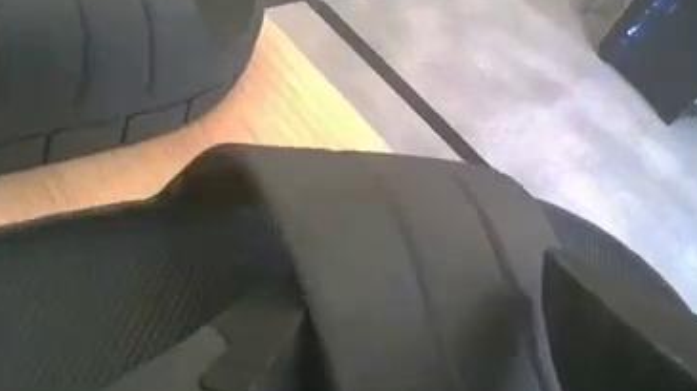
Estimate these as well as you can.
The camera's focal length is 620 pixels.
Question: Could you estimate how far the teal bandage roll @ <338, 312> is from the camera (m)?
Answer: I don't see the teal bandage roll anywhere in the frame.

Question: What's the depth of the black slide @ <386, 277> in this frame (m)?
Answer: Depth: 0.10m.

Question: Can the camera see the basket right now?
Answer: No.

